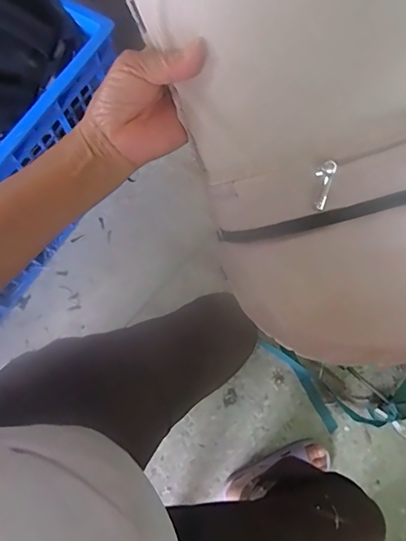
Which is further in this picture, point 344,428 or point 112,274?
point 112,274

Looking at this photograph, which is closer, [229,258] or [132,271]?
[229,258]

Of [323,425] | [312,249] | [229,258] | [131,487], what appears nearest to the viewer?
[312,249]

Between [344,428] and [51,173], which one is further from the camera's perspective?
[344,428]

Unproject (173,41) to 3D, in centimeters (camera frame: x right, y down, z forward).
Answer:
(-1.9, -15.5, 28.8)

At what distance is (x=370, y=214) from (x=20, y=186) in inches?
9.21

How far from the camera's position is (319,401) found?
1.039 metres

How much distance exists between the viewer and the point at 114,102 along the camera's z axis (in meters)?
0.293

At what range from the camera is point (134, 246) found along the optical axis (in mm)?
1160

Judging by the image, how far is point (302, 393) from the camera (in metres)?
1.044

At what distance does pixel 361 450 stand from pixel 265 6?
984 mm

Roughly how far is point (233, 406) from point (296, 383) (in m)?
0.152

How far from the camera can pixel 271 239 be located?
0.989 feet

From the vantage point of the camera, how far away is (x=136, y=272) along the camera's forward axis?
3.713 ft

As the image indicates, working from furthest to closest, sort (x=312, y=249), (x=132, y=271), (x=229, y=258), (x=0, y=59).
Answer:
(x=132, y=271) → (x=0, y=59) → (x=229, y=258) → (x=312, y=249)

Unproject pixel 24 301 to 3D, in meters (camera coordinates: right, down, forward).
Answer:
(-0.428, 0.065, 1.134)

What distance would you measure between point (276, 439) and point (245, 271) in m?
0.801

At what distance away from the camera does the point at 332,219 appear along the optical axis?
0.279 m

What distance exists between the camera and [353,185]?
0.267 m

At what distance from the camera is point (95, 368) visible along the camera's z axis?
0.584 meters

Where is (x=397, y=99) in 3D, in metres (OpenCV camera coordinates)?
(0.114, -0.101, 0.248)

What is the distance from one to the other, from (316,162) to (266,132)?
0.123 feet

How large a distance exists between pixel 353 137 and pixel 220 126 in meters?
0.089
